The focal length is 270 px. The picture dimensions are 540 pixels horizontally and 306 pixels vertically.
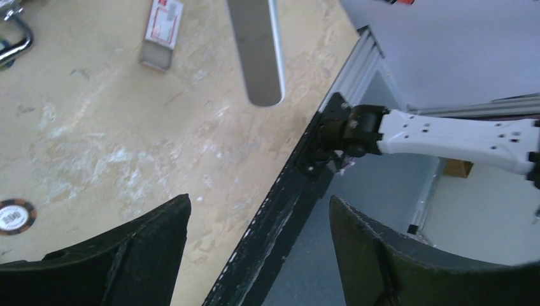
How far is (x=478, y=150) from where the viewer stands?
0.375 metres

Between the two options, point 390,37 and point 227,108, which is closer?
point 227,108

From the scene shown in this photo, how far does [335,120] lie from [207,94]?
282mm

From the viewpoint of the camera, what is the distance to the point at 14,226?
0.985 ft

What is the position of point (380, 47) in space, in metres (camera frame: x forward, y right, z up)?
(0.695, 0.271, 0.275)

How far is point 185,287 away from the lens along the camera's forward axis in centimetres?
42.5

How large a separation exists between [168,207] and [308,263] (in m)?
0.516

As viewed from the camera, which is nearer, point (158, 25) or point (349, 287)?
point (349, 287)

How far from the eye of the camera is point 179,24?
0.400 metres

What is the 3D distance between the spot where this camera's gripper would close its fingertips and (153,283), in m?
0.065

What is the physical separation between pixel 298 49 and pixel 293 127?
0.509 feet

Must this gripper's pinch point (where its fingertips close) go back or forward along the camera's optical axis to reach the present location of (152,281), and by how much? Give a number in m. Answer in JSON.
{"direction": "back", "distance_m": 0.049}

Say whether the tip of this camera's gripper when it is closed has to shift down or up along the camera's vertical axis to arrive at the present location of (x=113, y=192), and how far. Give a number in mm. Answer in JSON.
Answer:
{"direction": "down", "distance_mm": 25}

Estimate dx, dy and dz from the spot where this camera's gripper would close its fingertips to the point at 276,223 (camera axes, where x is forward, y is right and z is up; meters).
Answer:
(0.376, 0.012, -0.106)

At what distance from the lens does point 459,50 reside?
600mm

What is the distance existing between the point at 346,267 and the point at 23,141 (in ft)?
1.214

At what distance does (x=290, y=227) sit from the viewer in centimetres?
54.0

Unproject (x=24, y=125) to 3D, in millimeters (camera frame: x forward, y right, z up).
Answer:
(303, -280, 34)

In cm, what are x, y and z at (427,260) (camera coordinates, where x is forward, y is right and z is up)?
(6.4, 3.6, -2.5)

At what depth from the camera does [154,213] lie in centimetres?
11.0

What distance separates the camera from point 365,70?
0.668m

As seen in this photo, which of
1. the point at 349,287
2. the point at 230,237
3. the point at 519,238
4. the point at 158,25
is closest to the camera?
the point at 349,287

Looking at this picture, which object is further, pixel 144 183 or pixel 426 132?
pixel 426 132

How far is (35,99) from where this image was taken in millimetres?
308

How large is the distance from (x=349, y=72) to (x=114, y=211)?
54.3 centimetres

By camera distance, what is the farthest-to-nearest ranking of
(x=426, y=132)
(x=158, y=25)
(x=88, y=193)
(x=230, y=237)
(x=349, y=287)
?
1. (x=230, y=237)
2. (x=426, y=132)
3. (x=158, y=25)
4. (x=88, y=193)
5. (x=349, y=287)

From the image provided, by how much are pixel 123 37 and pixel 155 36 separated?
39mm
